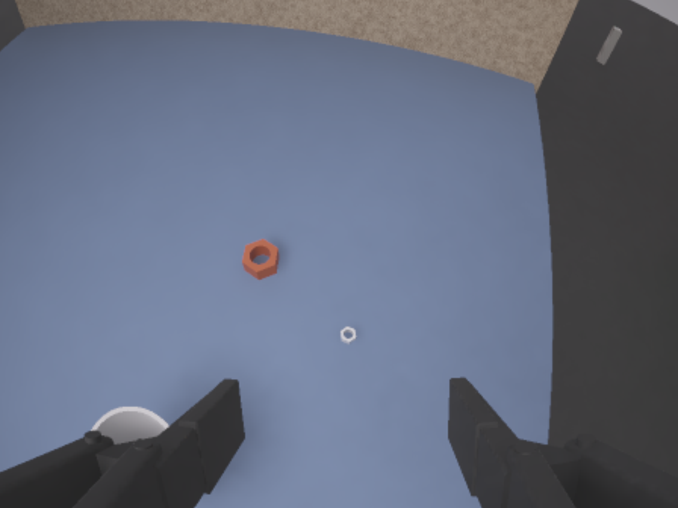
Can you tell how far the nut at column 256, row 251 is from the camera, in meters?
The nut at column 256, row 251 lies at roughly 0.395 m from the camera.
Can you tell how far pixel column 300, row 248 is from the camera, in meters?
Pixel column 300, row 248 lies at roughly 0.409 m from the camera.
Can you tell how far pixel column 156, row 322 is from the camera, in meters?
Pixel column 156, row 322 lies at roughly 0.360 m from the camera.
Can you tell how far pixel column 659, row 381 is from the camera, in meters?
Pixel column 659, row 381 lies at roughly 0.926 m from the camera.
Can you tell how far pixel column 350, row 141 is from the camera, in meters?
Pixel column 350, row 141 lies at roughly 0.493 m from the camera.
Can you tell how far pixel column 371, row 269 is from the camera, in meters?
Pixel column 371, row 269 lies at roughly 0.400 m from the camera.
